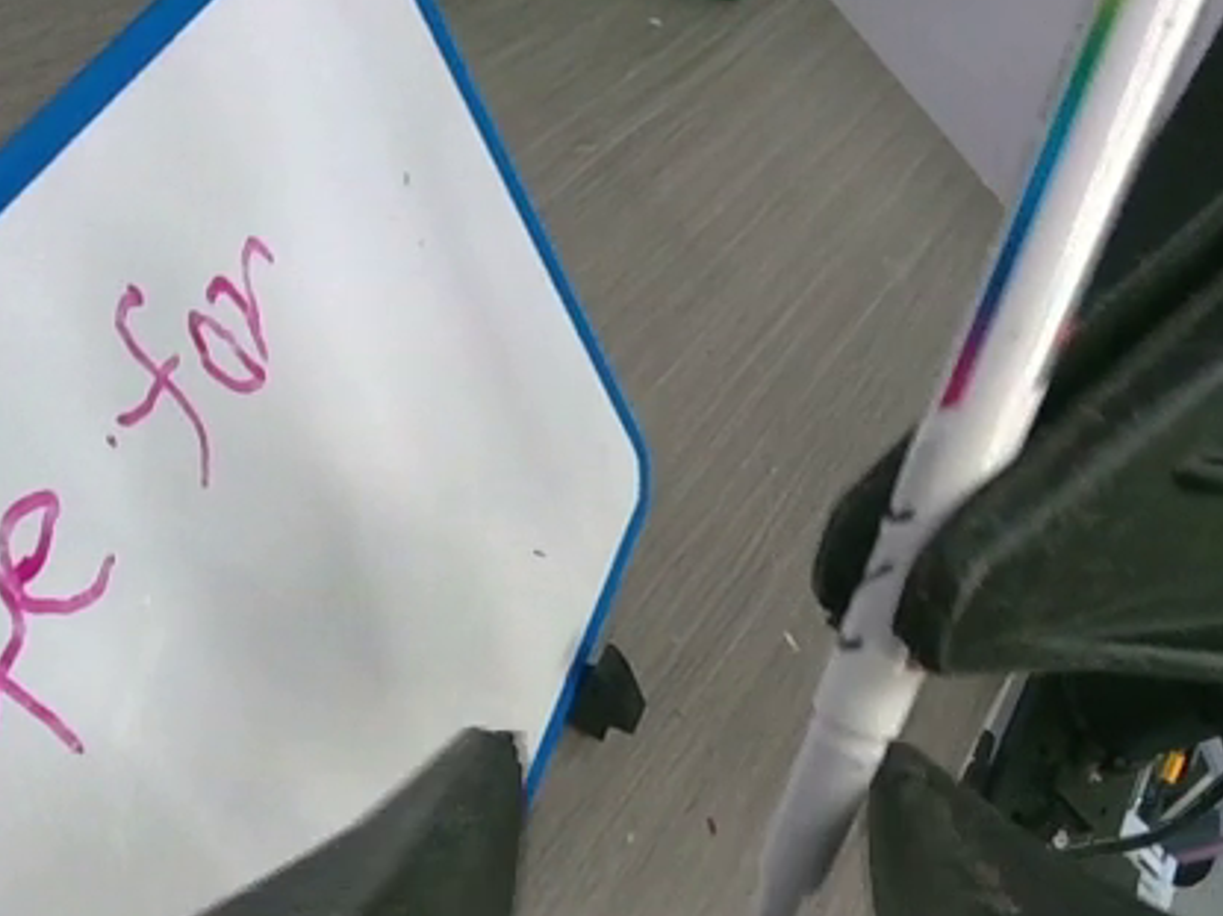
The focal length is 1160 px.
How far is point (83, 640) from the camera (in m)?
0.203
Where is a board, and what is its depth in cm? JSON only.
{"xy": [207, 478], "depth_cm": 23.2}
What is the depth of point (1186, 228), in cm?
13.8
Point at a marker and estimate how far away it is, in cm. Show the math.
Position in the image: (973, 428)
Endpoints: (925, 414), (1015, 452)
Apparent size = sqrt((1015 - 925)^2 + (452 - 414)^2) = 98 px
Actual size ≈ 1.0 cm
Distance from the camera = focal length * actual size / apparent size = 1160 * 1.0 / 98 = 11.8 cm
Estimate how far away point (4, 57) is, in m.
0.352
